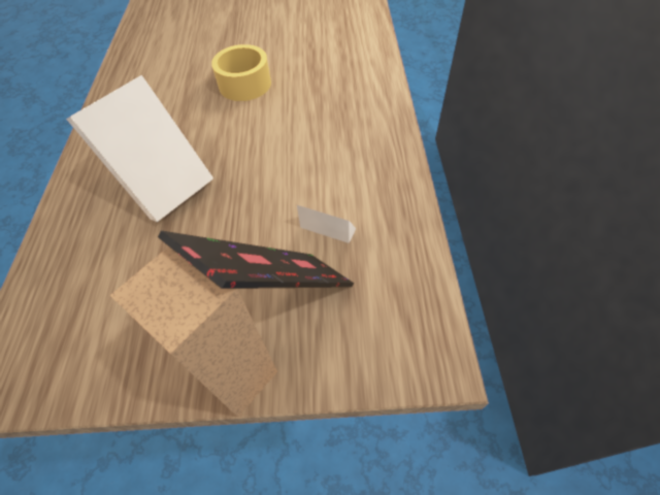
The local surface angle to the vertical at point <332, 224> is 0 degrees.
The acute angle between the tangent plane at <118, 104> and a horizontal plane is 59 degrees.
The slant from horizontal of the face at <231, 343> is 90 degrees.
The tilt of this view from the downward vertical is 34 degrees.
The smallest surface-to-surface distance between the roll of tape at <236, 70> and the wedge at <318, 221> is 28 centimeters.
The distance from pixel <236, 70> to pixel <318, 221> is 40 centimeters.
